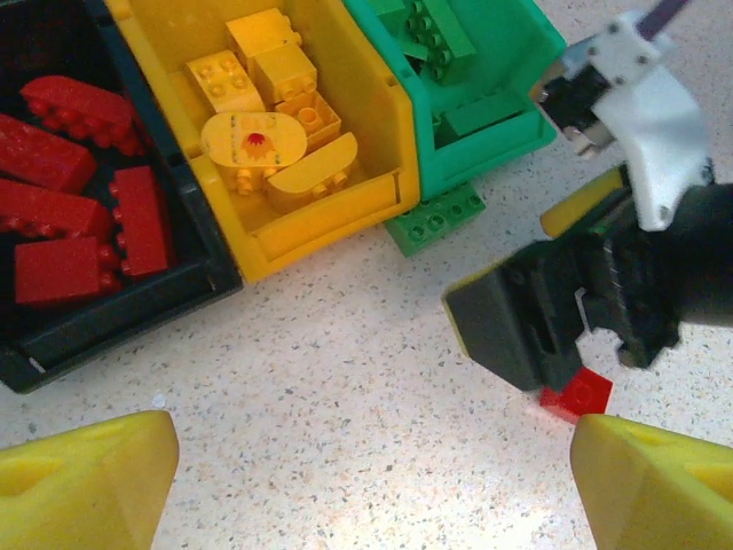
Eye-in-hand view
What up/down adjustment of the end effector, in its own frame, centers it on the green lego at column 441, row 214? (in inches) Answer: Down by 1.0 in.
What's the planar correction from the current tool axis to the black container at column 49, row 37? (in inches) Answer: Left by 6.9 in, then up by 3.1 in.
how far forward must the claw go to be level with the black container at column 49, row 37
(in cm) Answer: 20.0 cm.
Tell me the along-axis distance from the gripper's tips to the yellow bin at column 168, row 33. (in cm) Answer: 23.7 cm.
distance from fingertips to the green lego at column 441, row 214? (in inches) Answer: 8.6 in.
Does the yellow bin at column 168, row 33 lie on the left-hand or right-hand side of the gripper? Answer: Left.
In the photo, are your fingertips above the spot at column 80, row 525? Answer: Yes.
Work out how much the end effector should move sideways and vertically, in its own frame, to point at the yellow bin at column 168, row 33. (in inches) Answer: Left by 5.0 in, then up by 3.2 in.
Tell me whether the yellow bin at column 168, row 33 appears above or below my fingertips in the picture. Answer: Above.
